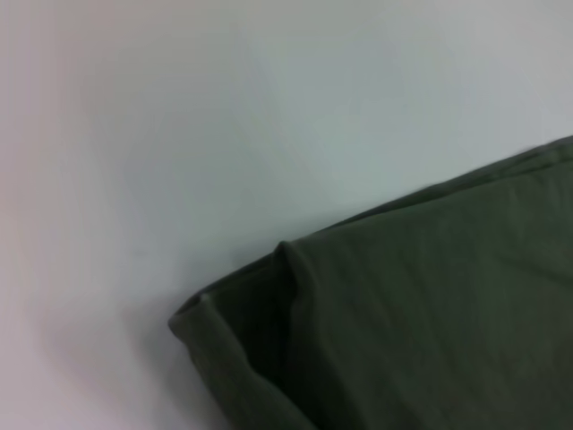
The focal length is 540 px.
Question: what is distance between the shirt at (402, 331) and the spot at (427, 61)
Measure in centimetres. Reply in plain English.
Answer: It's about 22.3cm.

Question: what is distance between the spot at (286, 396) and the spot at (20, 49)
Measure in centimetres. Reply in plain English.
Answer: It's about 18.0cm.

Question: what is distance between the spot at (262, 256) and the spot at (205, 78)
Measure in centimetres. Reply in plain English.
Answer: It's about 10.0cm.

